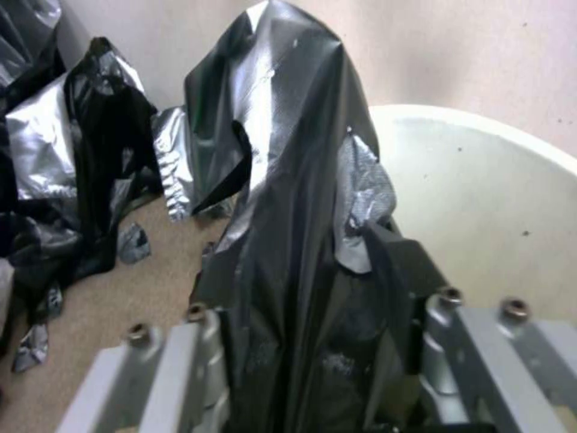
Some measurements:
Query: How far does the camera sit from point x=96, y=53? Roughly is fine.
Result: 41 cm.
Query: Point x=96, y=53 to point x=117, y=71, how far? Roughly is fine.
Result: 3 cm.
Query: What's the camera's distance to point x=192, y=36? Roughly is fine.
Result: 50 cm.
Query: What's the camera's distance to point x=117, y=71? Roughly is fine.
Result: 42 cm.
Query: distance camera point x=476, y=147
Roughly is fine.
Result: 24 cm.
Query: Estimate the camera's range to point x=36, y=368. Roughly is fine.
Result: 39 cm.
